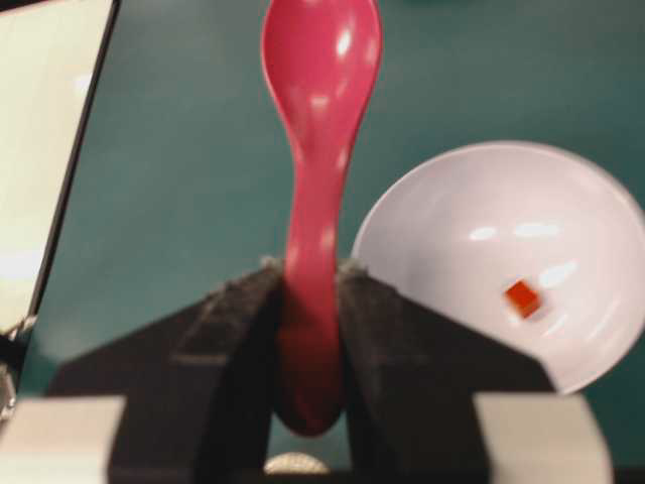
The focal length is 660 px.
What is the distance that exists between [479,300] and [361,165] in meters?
0.14

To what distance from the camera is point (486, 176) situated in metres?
0.39

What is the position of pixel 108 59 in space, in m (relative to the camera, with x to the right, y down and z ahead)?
(-0.195, -0.177, 0.607)

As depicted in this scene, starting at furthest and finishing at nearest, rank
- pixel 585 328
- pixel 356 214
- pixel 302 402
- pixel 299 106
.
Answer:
pixel 356 214, pixel 585 328, pixel 299 106, pixel 302 402

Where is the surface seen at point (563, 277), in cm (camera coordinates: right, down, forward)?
(13.7, 1.5, 36.6)

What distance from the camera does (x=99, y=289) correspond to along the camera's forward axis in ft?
1.55

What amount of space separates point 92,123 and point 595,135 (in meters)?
0.40

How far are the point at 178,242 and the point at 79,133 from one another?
16.6 centimetres

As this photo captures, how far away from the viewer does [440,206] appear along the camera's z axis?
15.68 inches

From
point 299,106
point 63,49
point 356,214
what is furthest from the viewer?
point 63,49

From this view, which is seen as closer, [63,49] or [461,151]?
[461,151]

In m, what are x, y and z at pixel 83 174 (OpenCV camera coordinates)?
(-0.192, -0.062, 0.534)

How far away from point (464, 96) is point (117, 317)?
29.6 cm

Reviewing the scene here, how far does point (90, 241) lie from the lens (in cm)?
49.7

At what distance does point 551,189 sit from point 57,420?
1.123ft

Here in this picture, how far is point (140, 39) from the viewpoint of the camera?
0.61 metres

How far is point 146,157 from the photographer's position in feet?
1.73

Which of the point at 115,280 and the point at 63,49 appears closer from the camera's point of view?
the point at 115,280

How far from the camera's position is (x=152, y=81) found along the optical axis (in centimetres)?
57.4

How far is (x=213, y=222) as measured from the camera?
478 mm

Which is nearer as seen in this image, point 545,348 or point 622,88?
point 545,348

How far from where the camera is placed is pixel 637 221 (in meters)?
0.33
